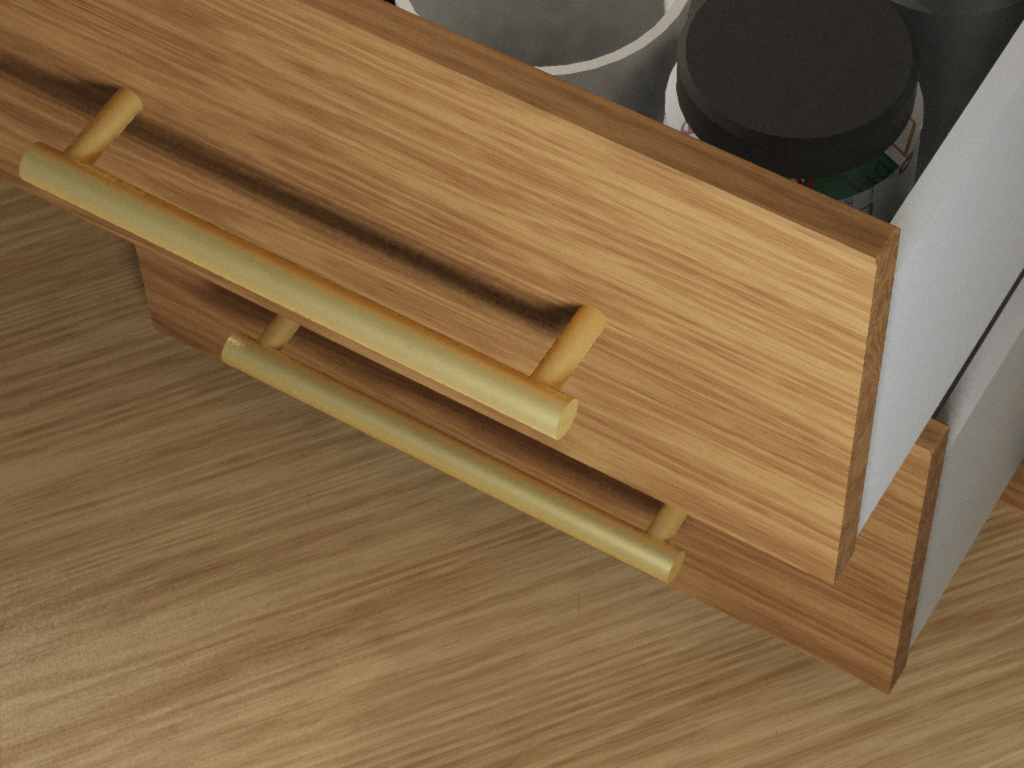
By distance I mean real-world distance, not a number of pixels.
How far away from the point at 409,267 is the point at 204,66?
7.4cm

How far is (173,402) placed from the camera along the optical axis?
991 millimetres

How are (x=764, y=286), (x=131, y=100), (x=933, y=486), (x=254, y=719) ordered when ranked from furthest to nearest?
(x=254, y=719) > (x=933, y=486) > (x=131, y=100) > (x=764, y=286)

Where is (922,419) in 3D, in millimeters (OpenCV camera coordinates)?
(111, 10, 760)

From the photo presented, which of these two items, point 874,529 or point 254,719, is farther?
point 254,719

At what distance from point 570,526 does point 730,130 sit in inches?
8.02

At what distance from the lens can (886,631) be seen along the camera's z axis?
87.0cm

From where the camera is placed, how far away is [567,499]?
85.5 centimetres

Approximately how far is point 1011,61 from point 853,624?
0.243 m

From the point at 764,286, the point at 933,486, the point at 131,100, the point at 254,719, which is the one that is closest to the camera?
the point at 764,286

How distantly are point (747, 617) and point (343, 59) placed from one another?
0.994 feet

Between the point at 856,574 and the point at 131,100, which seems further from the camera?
the point at 856,574

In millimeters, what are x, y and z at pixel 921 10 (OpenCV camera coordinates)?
(107, -98, 738)

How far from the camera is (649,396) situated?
0.717 m

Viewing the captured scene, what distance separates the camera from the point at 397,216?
718 millimetres

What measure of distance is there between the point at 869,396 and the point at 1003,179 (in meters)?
0.080

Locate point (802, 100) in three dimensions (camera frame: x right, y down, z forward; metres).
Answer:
(0.070, -0.069, 0.683)

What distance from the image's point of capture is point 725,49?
27.29 inches

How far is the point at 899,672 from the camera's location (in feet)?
2.949

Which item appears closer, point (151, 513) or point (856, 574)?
point (856, 574)

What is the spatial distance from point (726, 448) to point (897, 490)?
0.107 m

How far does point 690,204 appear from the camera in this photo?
644 mm

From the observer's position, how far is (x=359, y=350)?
0.782 m
